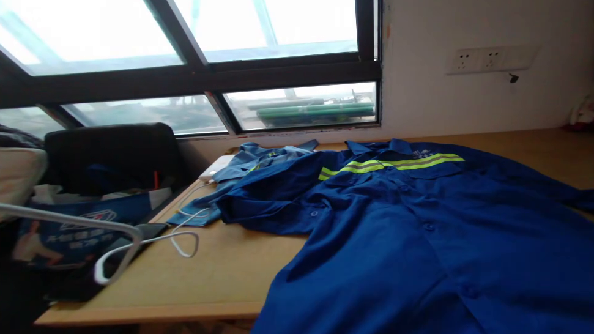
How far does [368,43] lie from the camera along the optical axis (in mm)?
478

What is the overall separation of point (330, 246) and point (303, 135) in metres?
0.55

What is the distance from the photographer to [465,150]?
49.3 cm

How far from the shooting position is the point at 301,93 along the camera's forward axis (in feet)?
4.11

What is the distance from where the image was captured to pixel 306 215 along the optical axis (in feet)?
1.49

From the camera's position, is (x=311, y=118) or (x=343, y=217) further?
(x=311, y=118)

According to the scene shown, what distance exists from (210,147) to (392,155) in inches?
28.27

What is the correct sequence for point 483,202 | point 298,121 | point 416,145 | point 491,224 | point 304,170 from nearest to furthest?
point 491,224 → point 483,202 → point 304,170 → point 416,145 → point 298,121

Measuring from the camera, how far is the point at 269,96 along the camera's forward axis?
1.33 m

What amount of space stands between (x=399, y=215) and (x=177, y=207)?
21.69 inches

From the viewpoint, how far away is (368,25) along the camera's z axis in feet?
1.46

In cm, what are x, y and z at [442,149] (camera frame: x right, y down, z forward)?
(46.7, -6.7, 52.5)

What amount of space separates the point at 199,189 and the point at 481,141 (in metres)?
0.91

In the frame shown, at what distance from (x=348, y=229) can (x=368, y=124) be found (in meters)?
0.52

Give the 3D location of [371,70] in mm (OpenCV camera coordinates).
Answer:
(231, -411, 531)

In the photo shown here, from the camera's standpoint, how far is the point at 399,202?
1.312 feet

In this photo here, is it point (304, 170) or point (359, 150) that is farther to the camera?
point (359, 150)

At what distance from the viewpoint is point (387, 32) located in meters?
0.42

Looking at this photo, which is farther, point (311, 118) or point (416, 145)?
point (311, 118)

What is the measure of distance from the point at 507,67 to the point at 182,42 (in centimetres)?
98.0

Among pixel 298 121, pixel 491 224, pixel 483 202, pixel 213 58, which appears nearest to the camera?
pixel 491 224

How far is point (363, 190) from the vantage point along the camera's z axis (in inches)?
18.72

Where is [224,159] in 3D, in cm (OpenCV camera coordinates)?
(-24.7, -3.9, 76.8)
